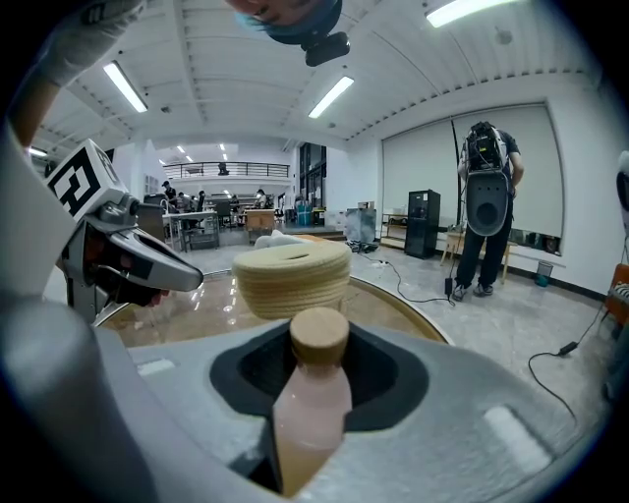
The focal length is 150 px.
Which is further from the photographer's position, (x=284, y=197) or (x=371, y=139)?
(x=284, y=197)

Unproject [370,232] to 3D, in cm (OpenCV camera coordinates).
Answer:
(136.8, -37.0, 360.0)

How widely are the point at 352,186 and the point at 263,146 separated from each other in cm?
706.8

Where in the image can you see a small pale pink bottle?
(314,403)

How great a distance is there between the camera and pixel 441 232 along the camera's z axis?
2.308 metres

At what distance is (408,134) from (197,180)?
10.358 m

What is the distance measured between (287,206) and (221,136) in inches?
214.69

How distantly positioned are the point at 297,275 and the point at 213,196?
10413mm

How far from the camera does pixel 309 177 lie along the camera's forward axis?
284.44 inches

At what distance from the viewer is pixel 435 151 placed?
2.158 meters

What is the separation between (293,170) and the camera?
810.0cm

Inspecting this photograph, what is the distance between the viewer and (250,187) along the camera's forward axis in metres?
8.507

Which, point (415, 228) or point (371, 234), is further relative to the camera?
point (371, 234)

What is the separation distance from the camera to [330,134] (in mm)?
3644

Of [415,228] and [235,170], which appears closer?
[415,228]

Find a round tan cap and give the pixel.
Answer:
(318,337)

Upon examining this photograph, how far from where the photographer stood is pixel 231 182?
792.9cm

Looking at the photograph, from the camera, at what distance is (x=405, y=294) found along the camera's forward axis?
3.666 ft

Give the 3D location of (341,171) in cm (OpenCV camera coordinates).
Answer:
(86.4, -256.8, 465.4)
